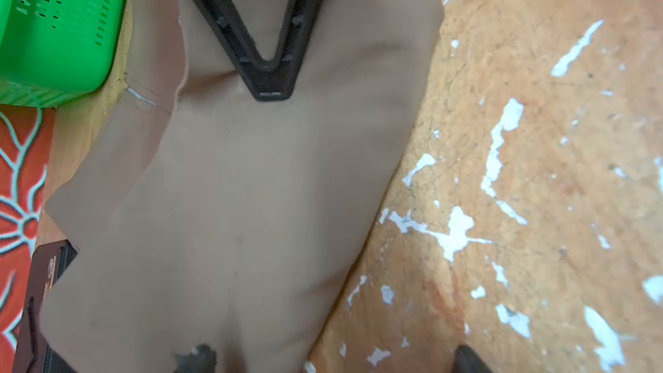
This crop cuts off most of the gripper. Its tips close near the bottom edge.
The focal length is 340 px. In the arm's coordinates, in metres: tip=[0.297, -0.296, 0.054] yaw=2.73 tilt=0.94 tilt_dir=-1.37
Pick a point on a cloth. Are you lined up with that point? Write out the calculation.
Cloth: pixel (237, 218)
Where the gripper would land if lowered vertically: (399, 339)
Error right in the picture ≈ -0.045 m
Error up in the picture ≈ 0.041 m
Picture right, in the arm's axes = (cos(yaw), sin(yaw)) = (cos(2.73), sin(2.73)) = (-0.916, 0.400)
Picture up, in the arm's axes = (-sin(yaw), cos(yaw)) = (-0.400, -0.916)
Move = error right * picture right + error up * picture up = -0.045 * (-0.916, 0.400) + 0.041 * (-0.400, -0.916) = (0.025, -0.056) m
Target = tip + move = (0.297, -0.296) + (0.025, -0.056) = (0.322, -0.352) m
Distance to move = sqrt(0.025^2 + (-0.056)^2) = 0.061 m
Lined up (within 0.02 m)? 0.061 >= 0.02, so no
